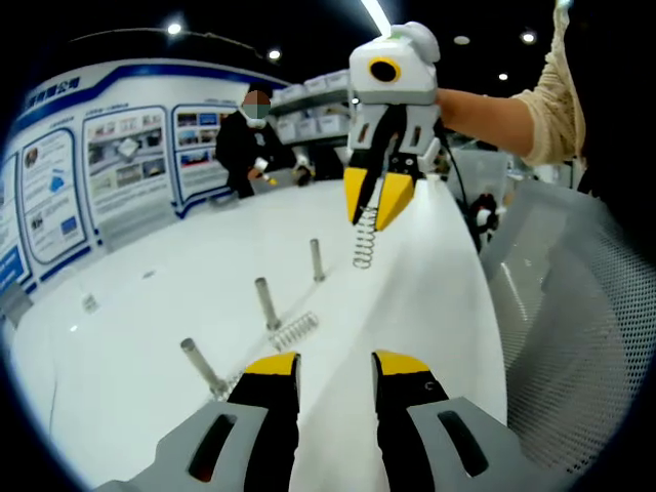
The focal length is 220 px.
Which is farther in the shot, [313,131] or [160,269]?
[313,131]

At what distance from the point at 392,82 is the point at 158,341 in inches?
14.26

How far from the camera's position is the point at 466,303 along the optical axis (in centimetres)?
21.5

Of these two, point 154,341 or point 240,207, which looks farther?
point 240,207

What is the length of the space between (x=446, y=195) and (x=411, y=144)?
85.8 centimetres

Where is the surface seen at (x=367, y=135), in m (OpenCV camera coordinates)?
(0.032, -0.105, 0.176)

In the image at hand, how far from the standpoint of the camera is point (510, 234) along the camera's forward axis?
258 mm

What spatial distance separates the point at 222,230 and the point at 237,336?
49.3cm

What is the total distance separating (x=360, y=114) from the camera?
184mm

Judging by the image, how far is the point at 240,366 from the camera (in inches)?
6.51

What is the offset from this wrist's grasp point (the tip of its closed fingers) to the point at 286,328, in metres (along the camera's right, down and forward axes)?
(-0.047, 0.016, 0.083)

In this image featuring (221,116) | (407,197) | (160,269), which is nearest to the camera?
(407,197)

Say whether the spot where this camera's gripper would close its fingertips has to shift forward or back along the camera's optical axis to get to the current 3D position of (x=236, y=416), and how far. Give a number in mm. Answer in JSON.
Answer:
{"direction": "back", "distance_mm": 62}

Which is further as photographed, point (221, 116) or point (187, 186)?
point (221, 116)

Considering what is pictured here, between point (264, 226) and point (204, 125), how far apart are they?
2210 mm

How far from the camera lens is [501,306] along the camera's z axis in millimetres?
220

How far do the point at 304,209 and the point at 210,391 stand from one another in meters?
0.660

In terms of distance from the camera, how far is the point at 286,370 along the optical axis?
9.1 centimetres

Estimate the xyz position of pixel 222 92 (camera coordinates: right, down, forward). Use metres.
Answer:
(-1.332, -1.949, 1.883)

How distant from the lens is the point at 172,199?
1.712m

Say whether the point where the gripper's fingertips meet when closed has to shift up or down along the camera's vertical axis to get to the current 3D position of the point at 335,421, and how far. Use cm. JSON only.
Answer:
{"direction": "down", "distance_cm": 5.9}

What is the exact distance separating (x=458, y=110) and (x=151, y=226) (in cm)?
116.8

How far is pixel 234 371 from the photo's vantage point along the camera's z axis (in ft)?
0.520

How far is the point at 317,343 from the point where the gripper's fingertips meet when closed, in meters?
0.082

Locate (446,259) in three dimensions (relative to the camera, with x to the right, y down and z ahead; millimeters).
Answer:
(186, 13, 319)

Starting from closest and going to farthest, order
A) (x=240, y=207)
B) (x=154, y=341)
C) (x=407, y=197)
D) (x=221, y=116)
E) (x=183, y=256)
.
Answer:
(x=407, y=197) → (x=154, y=341) → (x=183, y=256) → (x=240, y=207) → (x=221, y=116)

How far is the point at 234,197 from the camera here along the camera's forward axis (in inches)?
38.53
